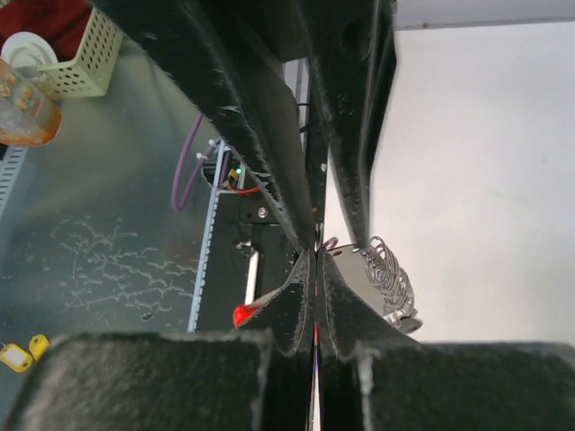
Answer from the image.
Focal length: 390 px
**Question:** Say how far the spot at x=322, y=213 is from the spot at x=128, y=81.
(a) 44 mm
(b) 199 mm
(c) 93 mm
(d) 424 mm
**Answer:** d

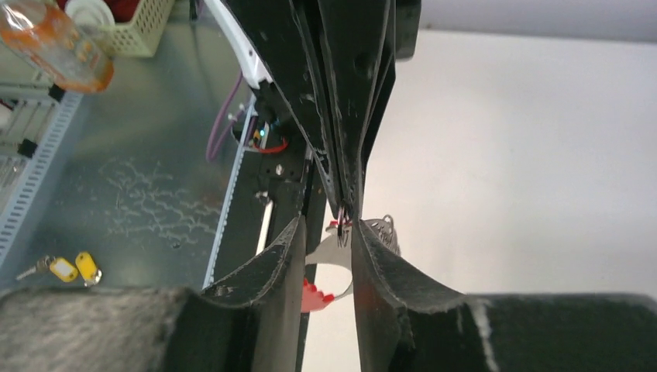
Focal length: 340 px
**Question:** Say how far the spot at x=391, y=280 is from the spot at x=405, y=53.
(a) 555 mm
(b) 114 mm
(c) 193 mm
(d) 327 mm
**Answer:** b

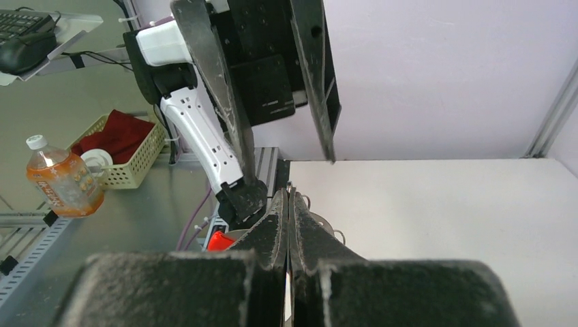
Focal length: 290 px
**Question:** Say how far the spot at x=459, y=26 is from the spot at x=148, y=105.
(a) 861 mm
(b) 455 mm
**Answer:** a

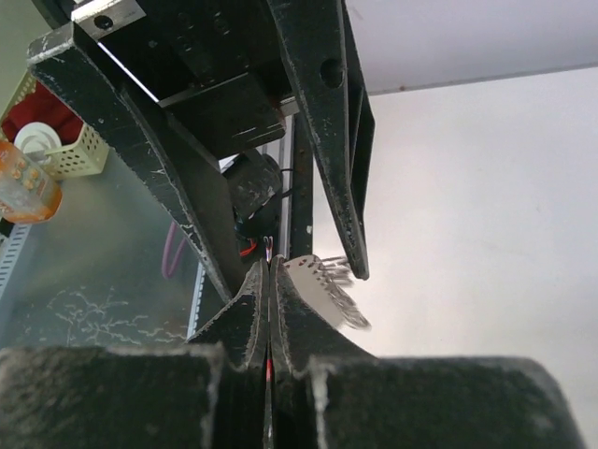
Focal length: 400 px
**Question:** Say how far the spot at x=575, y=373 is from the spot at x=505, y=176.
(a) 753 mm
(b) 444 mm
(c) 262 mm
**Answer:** c

